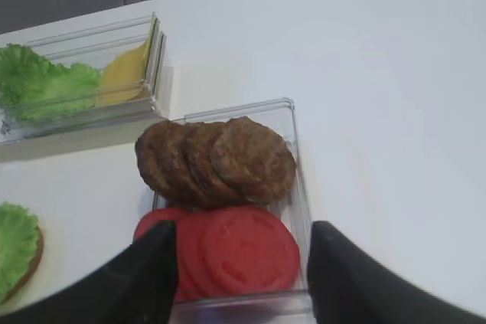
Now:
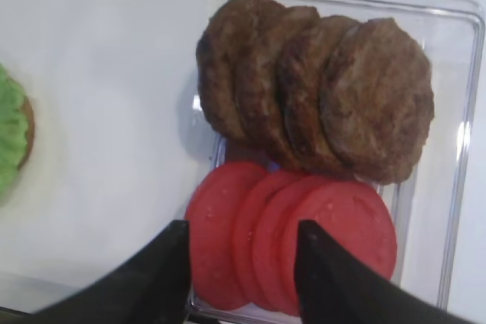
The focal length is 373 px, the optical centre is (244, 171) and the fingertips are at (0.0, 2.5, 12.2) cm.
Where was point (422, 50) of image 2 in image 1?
[273, 131]
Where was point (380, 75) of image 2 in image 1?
[246, 142]
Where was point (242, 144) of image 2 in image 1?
[169, 193]
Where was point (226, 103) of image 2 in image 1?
[153, 167]
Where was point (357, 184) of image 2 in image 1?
[253, 208]
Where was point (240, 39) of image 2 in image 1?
[159, 138]
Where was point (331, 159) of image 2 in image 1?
[224, 187]
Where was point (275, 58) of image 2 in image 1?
[179, 141]
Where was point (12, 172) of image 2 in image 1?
[24, 268]
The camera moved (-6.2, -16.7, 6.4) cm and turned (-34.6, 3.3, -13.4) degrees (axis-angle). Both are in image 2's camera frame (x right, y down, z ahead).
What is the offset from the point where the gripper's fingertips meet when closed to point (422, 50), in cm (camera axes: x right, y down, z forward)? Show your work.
Same point in image 1: (273, 131)
Lens distortion: small
Corrected for the turn = (273, 131) rotated by (34.6, -3.3, 13.4) degrees = (300, -137)
Parallax in y = -137 − 50 = -187 px
Pixels from centre = -137 − 171 = -308 px
Depth = (focal length × move down − pixels from centre × move ahead) / parallax = (373 × (-16.7) − (-308) × 6.4) / (-187) = (-6229.1 − (-1971.2)) / (-187) = -4257.9 / (-187) = 22.8 cm
Right of the camera = (x − centre x) × depth / focal length = (422 − 244) × 22.8 / 373 = 10.9 cm
Down from the camera = (y − centre y) × depth / focal length = (50 − 171) × 22.8 / 373 = -7.4 cm
Offset = (right, down, depth) − fingertips = (10.9, -7.4, 22.8) − (0.0, 2.5, 12.2) = (10.9, -9.9, 10.6) cm
Between the fingers? no
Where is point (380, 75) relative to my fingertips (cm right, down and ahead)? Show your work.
Same point in image 1: (246, 142)
Lens distortion: small
Corrected for the turn = (246, 142) rotated by (34.6, -3.3, 13.4) degrees = (262, -130)
Parallax in y = -130 − 75 = -205 px
Pixels from centre = -130 − 171 = -301 px
Depth = (focal length × move down − pixels from centre × move ahead) / parallax = (373 × (-16.7) − (-301) × 6.4) / (-205) = (-6229.1 − (-1926.4)) / (-205) = -4302.7 / (-205) = 21.0 cm
Right of the camera = (x − centre x) × depth / focal length = (380 − 244) × 21.0 / 373 = 7.7 cm
Down from the camera = (y − centre y) × depth / focal length = (75 − 171) × 21.0 / 373 = -5.4 cm
Offset = (right, down, depth) − fingertips = (7.7, -5.4, 21.0) − (0.0, 2.5, 12.2) = (7.7, -7.9, 8.8) cm
Between the fingers? no
